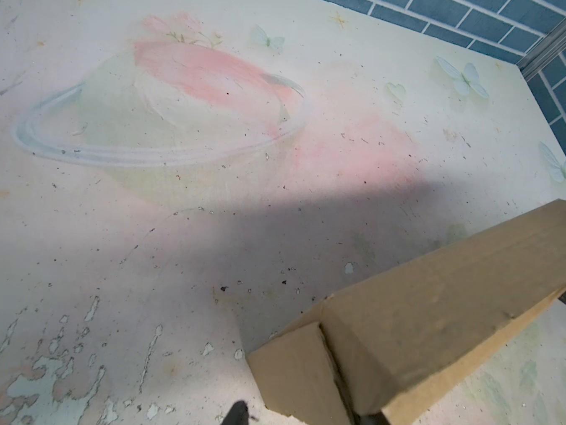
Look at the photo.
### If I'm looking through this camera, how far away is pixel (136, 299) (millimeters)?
About 211 mm

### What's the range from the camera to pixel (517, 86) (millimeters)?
About 585 mm

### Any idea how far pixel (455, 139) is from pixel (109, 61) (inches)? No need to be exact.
About 18 in

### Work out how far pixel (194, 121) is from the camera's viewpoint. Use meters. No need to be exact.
About 0.30 m

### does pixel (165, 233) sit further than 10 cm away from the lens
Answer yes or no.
Yes

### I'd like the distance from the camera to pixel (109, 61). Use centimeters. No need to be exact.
About 30 cm

